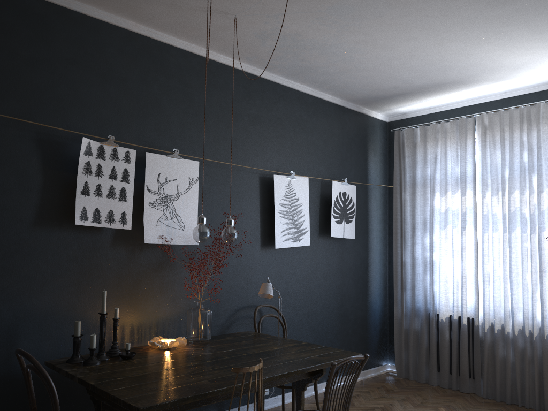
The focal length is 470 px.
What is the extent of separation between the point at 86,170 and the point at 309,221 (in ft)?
7.50

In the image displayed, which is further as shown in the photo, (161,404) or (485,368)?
(485,368)

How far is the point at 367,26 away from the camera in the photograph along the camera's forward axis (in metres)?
3.40

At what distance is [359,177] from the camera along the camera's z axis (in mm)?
5305

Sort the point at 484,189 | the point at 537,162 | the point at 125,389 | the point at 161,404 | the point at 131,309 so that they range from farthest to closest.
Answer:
1. the point at 484,189
2. the point at 537,162
3. the point at 131,309
4. the point at 125,389
5. the point at 161,404

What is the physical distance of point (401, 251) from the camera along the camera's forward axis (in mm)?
5303

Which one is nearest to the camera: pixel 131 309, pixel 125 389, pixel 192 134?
pixel 125 389

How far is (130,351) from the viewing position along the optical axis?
3.07 metres

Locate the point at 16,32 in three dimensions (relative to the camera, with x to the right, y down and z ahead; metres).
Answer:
(-1.56, -1.09, 2.88)

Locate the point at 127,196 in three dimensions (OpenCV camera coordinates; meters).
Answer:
(-1.00, -0.11, 3.24)

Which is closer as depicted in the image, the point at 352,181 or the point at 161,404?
the point at 161,404

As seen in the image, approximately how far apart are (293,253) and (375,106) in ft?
6.59

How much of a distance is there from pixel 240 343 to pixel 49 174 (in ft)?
5.58

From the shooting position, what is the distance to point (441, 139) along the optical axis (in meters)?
5.03

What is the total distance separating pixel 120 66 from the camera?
3341mm

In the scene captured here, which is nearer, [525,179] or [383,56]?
[383,56]

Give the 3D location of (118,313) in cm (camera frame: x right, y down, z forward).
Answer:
(-97, 62, 295)

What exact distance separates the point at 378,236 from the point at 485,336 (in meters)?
1.56

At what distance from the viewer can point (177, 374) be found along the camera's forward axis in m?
2.53

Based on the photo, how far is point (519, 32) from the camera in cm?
345

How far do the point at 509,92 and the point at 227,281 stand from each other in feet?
11.0

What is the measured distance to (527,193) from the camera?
173 inches

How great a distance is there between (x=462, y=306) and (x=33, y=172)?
4.01 meters
